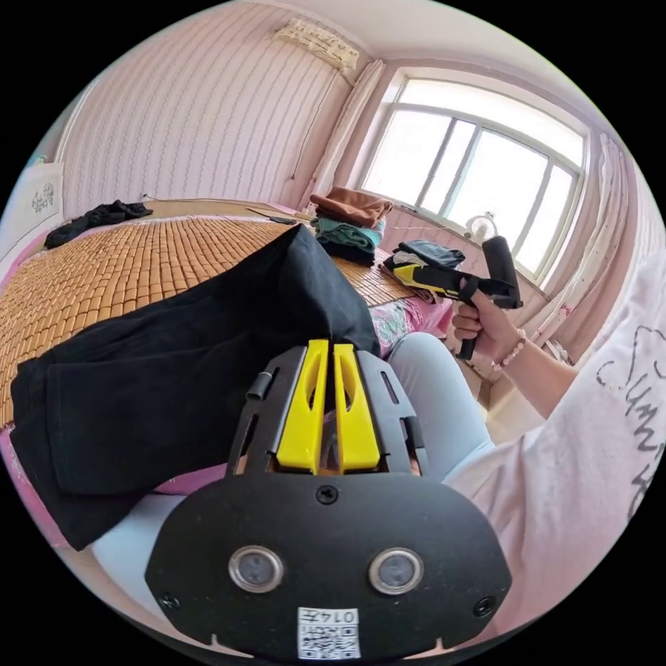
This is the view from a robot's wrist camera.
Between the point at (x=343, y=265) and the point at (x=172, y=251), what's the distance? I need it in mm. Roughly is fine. Somewhere around 674 millimetres.
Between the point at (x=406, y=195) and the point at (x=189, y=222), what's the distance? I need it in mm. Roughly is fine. Somewhere around 2439 millimetres.
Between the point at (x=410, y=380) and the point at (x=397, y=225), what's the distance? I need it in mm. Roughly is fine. Somewhere around 2226 millimetres.
